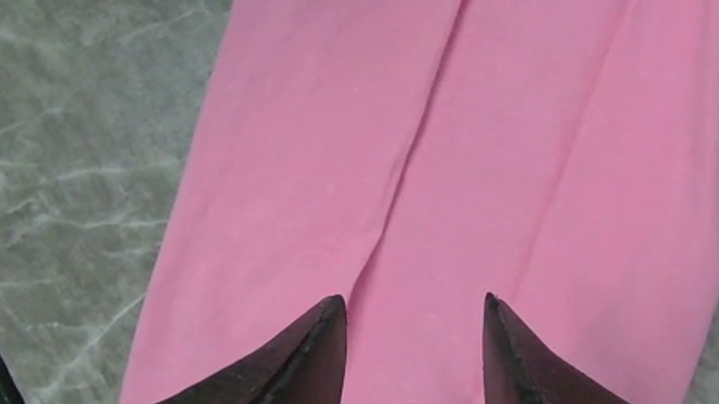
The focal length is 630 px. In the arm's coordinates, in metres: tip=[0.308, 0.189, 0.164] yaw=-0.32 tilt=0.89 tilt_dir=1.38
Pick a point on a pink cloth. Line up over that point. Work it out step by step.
Pink cloth: pixel (501, 78)
Going straight down, the gripper lands at: (478, 274)
Error right in the picture: about 0.012 m
Error up in the picture: about 0.091 m
Picture right, in the arm's axes = (cos(yaw), sin(yaw)) = (cos(-0.32), sin(-0.32)) = (0.949, -0.315)
Picture up, in the arm's axes = (-sin(yaw), cos(yaw)) = (0.315, 0.949)
Move = error right * picture right + error up * picture up = 0.012 * (0.949, -0.315) + 0.091 * (0.315, 0.949) = (0.040, 0.083) m
New position = tip + move = (0.308, 0.189) + (0.040, 0.083) = (0.348, 0.272) m
Length of the move = sqrt(0.040^2 + 0.083^2) = 0.092 m
Lined up already (within 0.02 m)? 0.092 >= 0.02, so no
